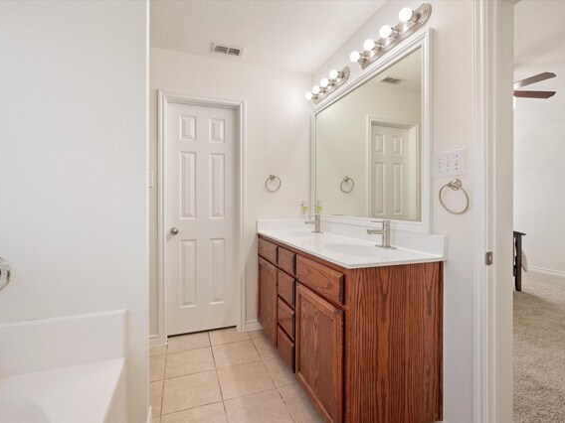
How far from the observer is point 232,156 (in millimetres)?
2542

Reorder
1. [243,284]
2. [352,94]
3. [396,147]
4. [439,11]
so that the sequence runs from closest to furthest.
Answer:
[439,11], [396,147], [352,94], [243,284]

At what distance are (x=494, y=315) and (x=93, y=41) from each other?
196 centimetres

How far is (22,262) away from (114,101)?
692 millimetres

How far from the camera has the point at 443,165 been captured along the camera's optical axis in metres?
1.36

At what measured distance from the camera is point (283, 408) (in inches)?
59.8

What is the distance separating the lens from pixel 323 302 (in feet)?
4.48

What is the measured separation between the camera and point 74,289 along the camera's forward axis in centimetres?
106

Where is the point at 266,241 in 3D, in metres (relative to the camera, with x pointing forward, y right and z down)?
(2.29, -0.14, 0.25)

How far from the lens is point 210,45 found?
2.21 metres

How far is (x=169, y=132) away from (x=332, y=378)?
7.02 feet

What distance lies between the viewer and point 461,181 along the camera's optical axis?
1.28m

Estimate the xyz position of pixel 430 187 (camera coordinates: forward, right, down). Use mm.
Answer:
(1430, 751, -124)

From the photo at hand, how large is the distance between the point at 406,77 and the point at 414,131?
0.32 m

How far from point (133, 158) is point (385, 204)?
57.6 inches

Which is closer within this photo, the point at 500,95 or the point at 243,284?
the point at 500,95

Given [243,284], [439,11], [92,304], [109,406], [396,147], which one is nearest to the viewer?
[109,406]

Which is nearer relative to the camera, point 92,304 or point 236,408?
point 92,304

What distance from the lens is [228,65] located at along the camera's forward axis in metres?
2.45

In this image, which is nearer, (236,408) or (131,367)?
(131,367)

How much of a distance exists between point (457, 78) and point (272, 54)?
1535 mm

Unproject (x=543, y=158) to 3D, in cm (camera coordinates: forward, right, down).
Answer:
(409, 378, -77)

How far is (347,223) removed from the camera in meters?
2.15
